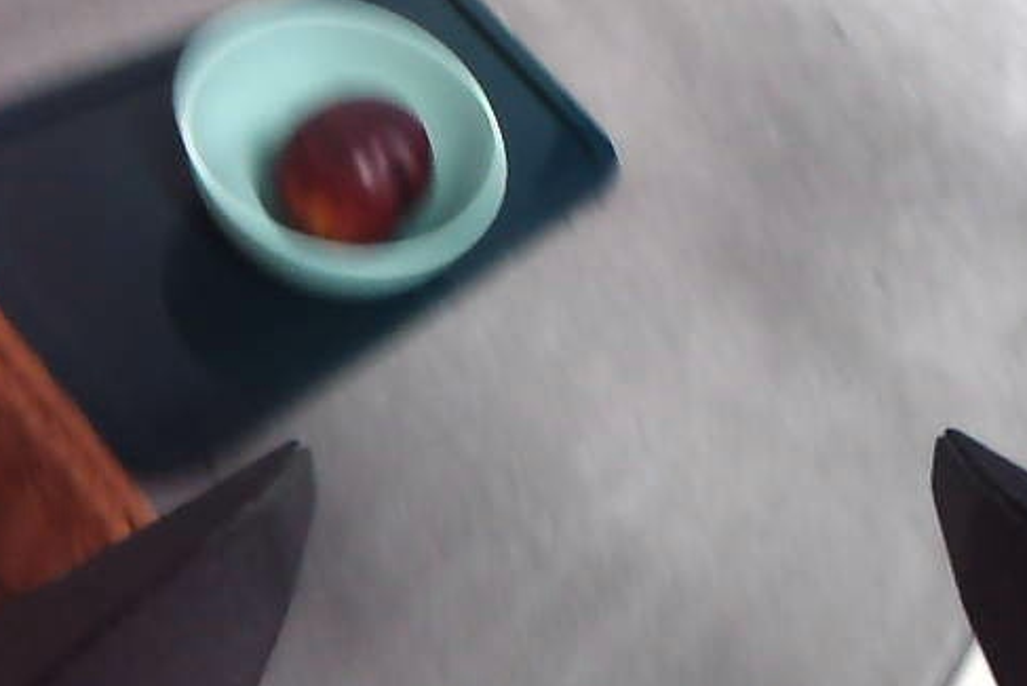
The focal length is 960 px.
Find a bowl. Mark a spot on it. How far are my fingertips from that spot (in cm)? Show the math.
Where the fingertips would meet: pixel (635, 463), depth ~ 12.3 cm
Bowl: pixel (233, 66), depth ~ 37.4 cm
Forward = object depth - fingertip depth = 37.4 - 12.3 = 25.1 cm
Right of the fingertips ~ -15.5 cm
Down from the fingertips ~ -9.5 cm
Distance = sqrt(forward**2 + right**2 + down**2) = sqrt(25.1**2 + (-15.5)**2 + (-9.5)**2) = 31.0 cm
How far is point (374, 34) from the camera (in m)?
0.410
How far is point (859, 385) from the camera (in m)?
0.484
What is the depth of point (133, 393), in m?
0.342
